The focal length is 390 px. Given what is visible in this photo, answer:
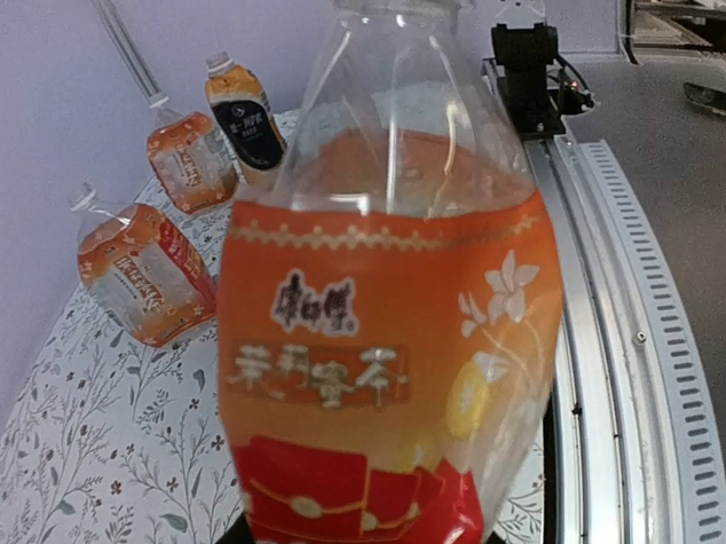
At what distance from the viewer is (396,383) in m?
0.043

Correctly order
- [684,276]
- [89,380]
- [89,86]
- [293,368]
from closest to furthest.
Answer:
[293,368] < [684,276] < [89,380] < [89,86]

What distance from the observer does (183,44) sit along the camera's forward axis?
2.282ft

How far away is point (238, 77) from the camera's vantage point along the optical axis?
38.6 cm

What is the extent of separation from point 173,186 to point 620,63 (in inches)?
31.57

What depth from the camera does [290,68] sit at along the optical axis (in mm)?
729

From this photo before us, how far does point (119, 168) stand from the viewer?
2.317 feet

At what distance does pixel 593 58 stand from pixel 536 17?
304mm

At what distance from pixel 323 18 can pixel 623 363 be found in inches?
28.82

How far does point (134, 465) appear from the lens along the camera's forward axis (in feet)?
1.018

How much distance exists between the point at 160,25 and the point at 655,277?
38.18 inches

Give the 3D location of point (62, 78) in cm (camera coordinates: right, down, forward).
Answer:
(-58.9, -37.8, 54.1)

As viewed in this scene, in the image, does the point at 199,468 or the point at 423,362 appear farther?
the point at 199,468

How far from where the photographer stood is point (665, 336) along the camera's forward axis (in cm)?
24.7

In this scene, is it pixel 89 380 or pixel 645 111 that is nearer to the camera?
pixel 89 380

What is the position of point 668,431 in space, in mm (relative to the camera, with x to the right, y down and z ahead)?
(217, 114, 203)

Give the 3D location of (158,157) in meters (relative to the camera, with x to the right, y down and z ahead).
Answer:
(-0.299, -0.167, 0.502)

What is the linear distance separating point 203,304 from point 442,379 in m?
0.390

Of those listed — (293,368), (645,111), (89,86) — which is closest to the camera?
(293,368)

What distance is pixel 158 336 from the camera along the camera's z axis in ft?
1.237

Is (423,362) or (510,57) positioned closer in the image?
(423,362)

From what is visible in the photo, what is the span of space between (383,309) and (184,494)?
34.2cm

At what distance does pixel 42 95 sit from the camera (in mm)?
503
